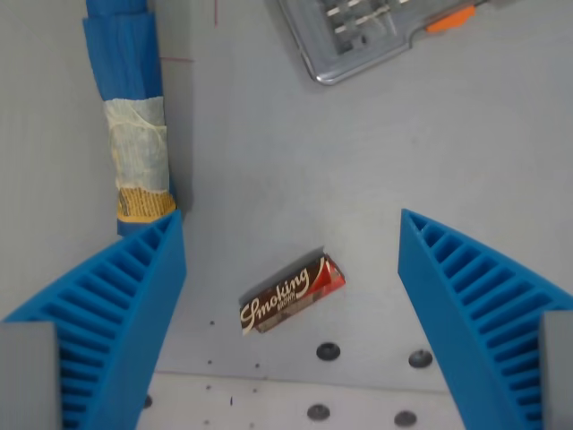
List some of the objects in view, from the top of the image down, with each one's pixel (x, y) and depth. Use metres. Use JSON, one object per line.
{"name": "clear plastic case", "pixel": [337, 40], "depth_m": 0.297}
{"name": "brown rolling paper pack", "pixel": [317, 279], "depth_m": 0.361}

